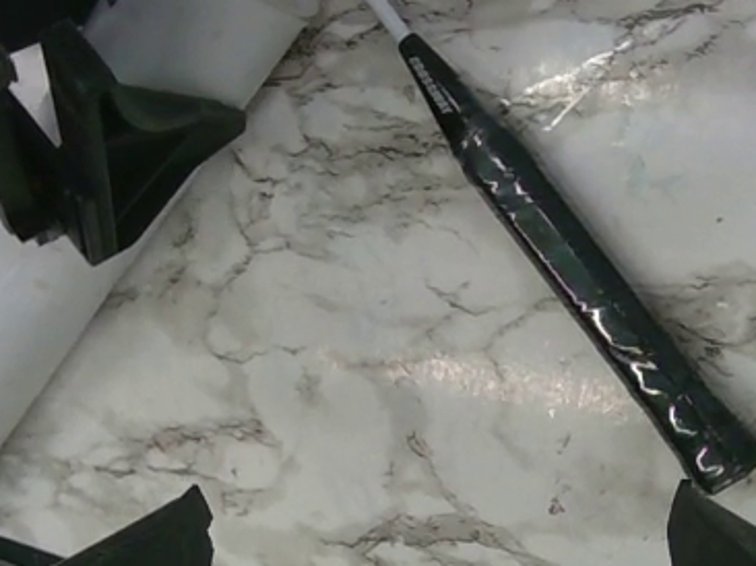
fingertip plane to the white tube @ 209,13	0.207 m
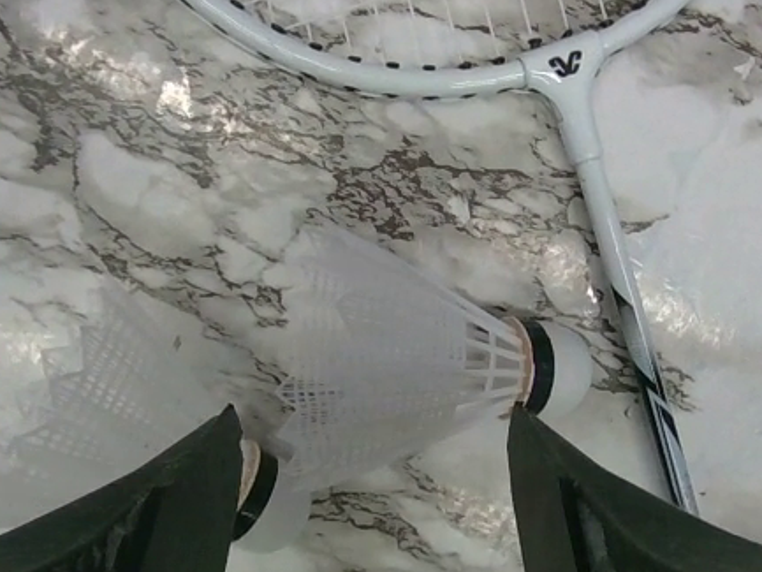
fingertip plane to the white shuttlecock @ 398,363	0.035 m
